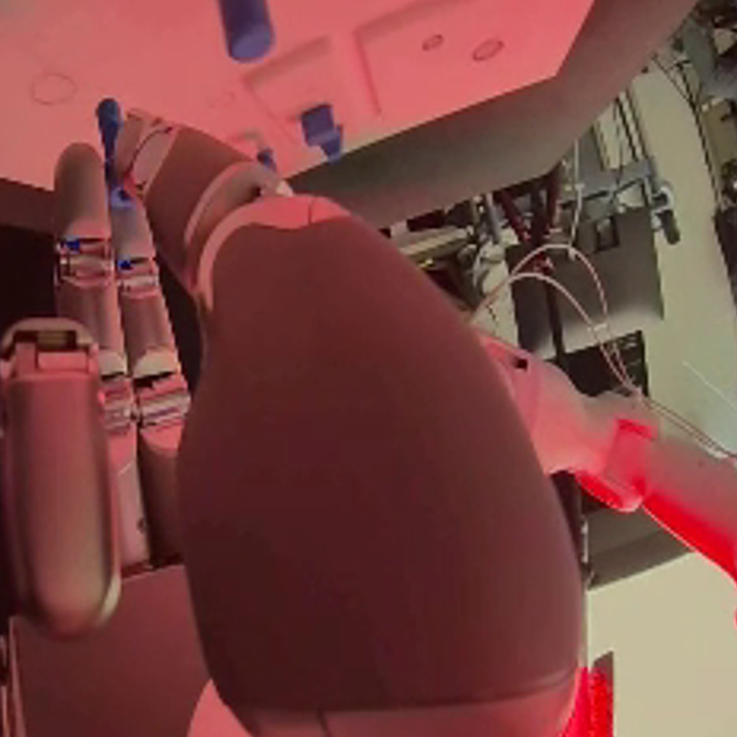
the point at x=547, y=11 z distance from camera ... 23.2 cm
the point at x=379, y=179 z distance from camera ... 48.0 cm
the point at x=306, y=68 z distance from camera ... 21.2 cm
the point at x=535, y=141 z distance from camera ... 52.8 cm
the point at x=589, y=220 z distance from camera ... 150.8 cm
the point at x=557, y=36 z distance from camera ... 26.9 cm
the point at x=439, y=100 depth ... 31.1 cm
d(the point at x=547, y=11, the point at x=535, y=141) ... 31.8 cm
